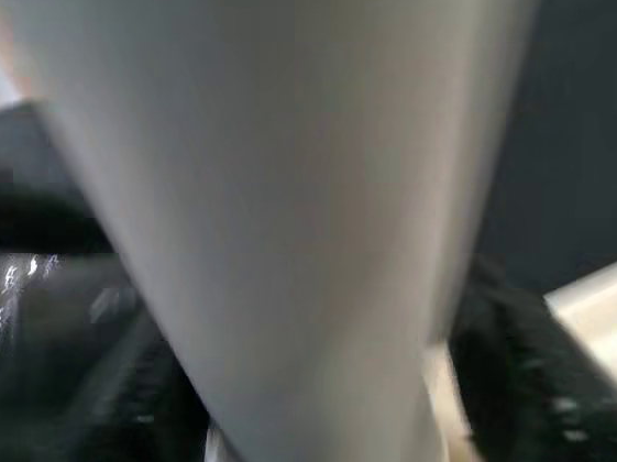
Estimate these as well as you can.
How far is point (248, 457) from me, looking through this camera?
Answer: 6.7 cm.
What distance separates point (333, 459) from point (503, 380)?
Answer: 2.8 cm.
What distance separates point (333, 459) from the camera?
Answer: 6.4 cm.
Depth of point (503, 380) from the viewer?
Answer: 6.7 cm.
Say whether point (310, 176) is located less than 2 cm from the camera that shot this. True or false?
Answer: False.
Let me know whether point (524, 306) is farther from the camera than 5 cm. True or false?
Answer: True.
